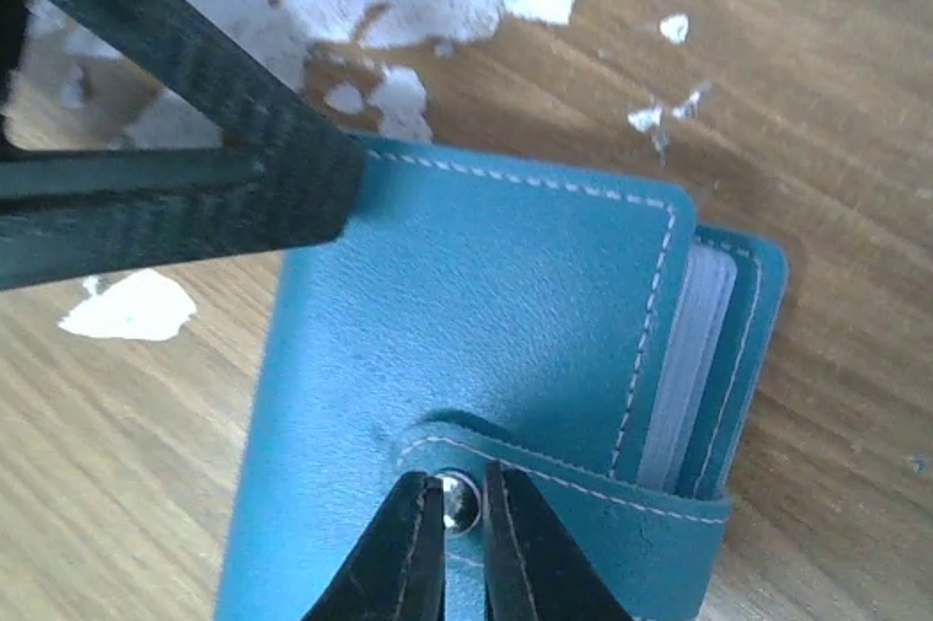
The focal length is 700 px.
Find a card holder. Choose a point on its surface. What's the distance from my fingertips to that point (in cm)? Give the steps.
Where the fingertips would meet: pixel (464, 509), depth ≈ 9.6 cm
Card holder: pixel (483, 320), depth ≈ 10.6 cm
Forward = object depth - fingertip depth = 10.6 - 9.6 = 1.0 cm
Right of the fingertips ≈ 0.3 cm
Down from the fingertips ≈ -2.5 cm
Straight-line distance = √(forward² + right² + down²) = √(1.0² + 0.3² + (-2.5)²) = 2.7 cm
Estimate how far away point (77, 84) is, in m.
0.16
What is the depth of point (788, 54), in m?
0.11
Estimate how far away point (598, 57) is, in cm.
12.2
